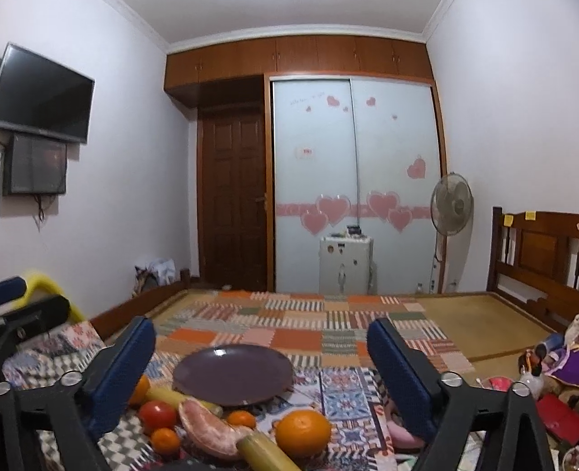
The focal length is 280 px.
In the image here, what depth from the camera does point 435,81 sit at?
6.705ft

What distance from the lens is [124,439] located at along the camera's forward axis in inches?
9.08

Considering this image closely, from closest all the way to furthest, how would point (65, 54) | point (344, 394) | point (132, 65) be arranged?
point (344, 394), point (65, 54), point (132, 65)

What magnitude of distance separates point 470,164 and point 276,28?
2.04 m

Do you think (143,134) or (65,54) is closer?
(65,54)

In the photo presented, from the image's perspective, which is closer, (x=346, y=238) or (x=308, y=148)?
(x=346, y=238)

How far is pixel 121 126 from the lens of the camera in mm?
1716

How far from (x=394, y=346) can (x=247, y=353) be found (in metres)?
0.43

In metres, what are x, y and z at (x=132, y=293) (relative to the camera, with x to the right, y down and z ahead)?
(-1.218, 0.451, 1.899)

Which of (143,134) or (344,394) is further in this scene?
(143,134)

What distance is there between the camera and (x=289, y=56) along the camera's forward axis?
215.9 centimetres

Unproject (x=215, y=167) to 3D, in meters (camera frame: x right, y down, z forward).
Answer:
(-0.805, -0.765, 2.970)

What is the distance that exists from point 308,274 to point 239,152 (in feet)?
5.03

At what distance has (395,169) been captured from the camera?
2.19 m

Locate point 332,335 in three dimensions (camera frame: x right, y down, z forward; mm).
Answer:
(170, 374, 1004)

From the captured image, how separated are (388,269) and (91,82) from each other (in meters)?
2.61

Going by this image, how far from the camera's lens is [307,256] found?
2.35m

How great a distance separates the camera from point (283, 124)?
89.74 inches

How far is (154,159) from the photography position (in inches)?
88.57

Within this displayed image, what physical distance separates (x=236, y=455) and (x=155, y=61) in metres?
2.89

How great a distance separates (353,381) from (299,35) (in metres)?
2.72

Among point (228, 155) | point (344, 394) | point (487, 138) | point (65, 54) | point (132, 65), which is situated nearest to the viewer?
point (344, 394)

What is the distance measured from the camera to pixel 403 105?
2132 millimetres
